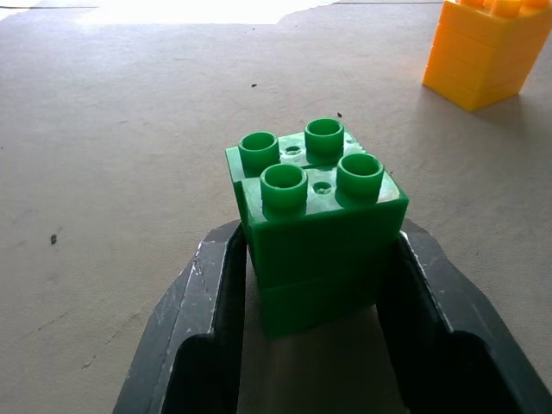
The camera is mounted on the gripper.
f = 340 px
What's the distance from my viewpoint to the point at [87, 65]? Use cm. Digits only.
21.9
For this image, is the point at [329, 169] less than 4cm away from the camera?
No
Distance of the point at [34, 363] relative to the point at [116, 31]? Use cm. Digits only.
25.8
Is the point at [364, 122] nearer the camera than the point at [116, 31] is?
Yes
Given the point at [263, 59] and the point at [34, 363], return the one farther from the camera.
point at [263, 59]
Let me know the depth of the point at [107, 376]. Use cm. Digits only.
8.3
